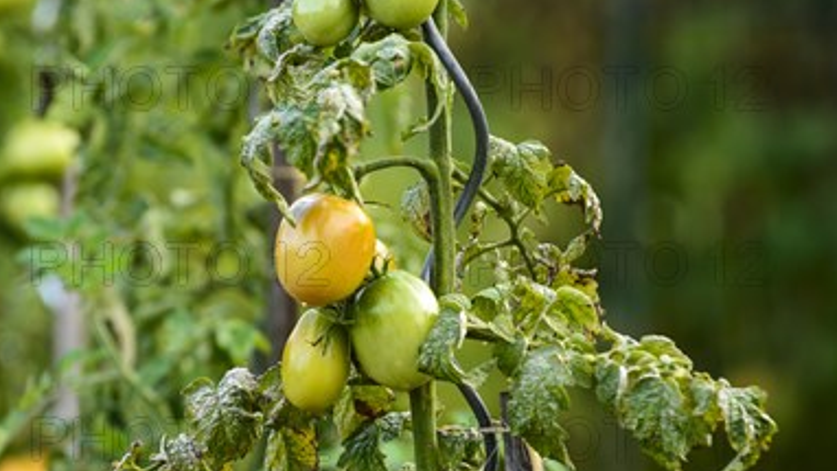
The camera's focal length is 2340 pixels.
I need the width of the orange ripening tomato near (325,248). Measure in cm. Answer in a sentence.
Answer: The breadth of the orange ripening tomato near (325,248) is about 4.9 centimeters.
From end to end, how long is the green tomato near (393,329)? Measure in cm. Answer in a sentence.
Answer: Physically, the green tomato near (393,329) is about 5.9 centimeters in length.
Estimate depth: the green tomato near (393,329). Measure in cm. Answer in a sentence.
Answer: Measured from the camera, the green tomato near (393,329) is 118.5 centimeters away.
